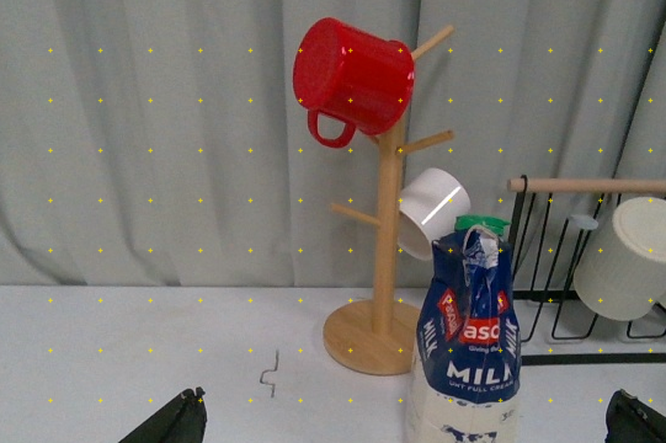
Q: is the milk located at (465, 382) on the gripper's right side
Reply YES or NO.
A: YES
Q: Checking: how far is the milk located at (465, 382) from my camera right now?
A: 29.5 cm
